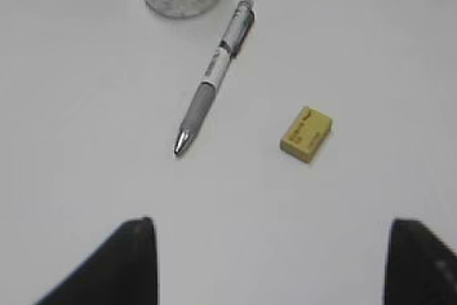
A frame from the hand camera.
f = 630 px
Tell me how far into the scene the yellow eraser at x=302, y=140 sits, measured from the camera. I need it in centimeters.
39.8
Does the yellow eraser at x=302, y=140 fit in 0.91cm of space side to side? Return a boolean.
false
